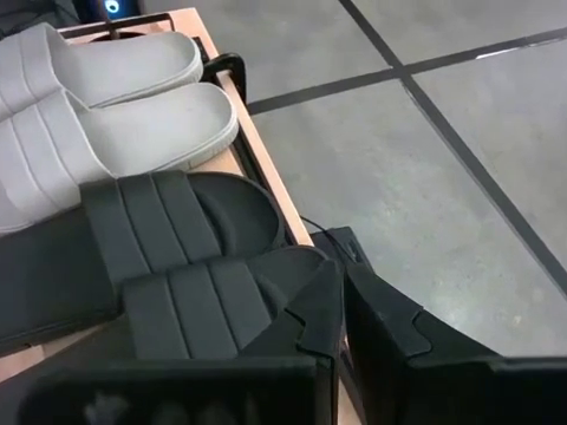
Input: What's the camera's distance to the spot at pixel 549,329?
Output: Close to 1.314 m.
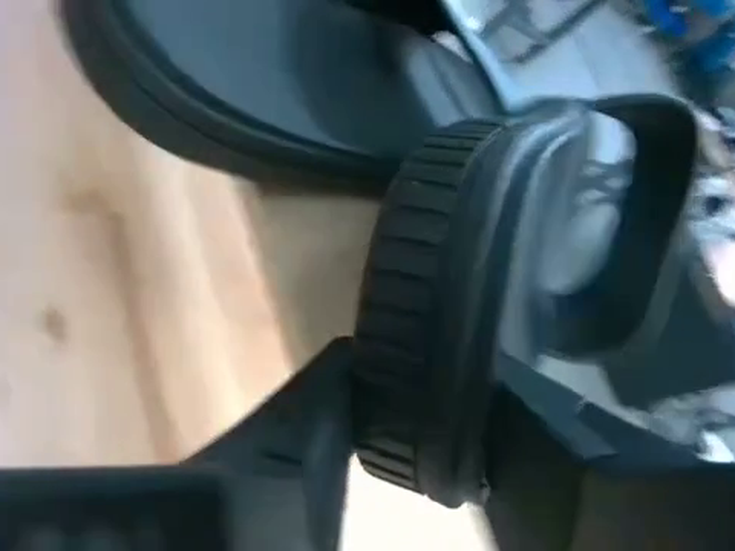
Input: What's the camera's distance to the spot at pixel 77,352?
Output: Close to 0.272 m.
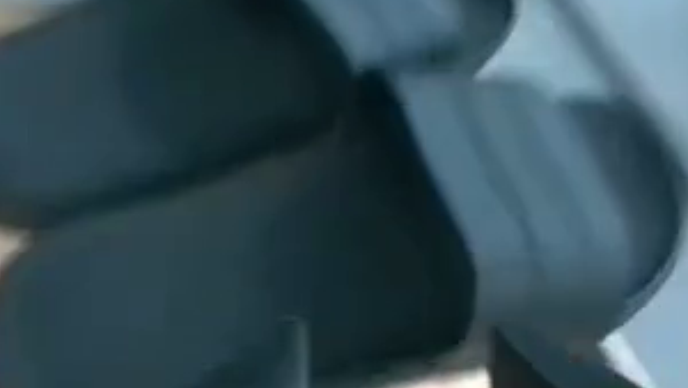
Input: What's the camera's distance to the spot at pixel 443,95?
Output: Close to 0.280 m.
